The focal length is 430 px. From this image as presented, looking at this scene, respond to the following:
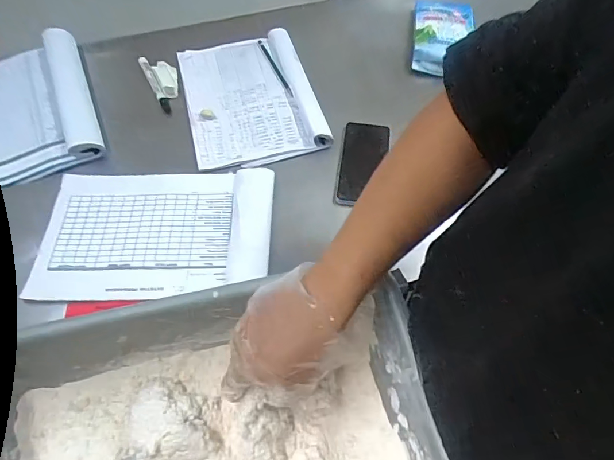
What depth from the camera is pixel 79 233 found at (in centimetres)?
63.5

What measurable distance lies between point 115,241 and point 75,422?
24.4 centimetres

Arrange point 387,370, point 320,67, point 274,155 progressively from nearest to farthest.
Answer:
1. point 387,370
2. point 274,155
3. point 320,67

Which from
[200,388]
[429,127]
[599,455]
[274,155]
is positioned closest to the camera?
[599,455]

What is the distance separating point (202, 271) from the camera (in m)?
0.598

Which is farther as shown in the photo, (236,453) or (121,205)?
(121,205)

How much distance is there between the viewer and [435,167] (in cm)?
36.4

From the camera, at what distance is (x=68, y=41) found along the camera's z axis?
822 mm

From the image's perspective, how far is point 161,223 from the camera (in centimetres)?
63.9

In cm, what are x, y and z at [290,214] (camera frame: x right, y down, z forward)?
(-2.4, -2.4, 64.4)

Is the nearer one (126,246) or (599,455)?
(599,455)

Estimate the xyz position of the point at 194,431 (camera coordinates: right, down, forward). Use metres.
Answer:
(-0.120, 0.216, 0.459)

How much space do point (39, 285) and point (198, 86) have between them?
42.6cm

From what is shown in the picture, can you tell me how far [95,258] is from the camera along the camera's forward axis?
0.615 m

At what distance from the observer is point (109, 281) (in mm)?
592

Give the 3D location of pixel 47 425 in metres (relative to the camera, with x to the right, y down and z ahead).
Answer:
(-0.300, 0.227, 0.496)

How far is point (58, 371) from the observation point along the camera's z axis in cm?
48.3

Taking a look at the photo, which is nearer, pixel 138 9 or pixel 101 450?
pixel 101 450

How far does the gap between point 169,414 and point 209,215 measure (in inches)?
11.37

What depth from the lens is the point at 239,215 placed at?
25.44 inches

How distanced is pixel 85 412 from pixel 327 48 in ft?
2.536

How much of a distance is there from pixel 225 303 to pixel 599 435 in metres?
0.317

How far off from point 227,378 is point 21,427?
0.279 m
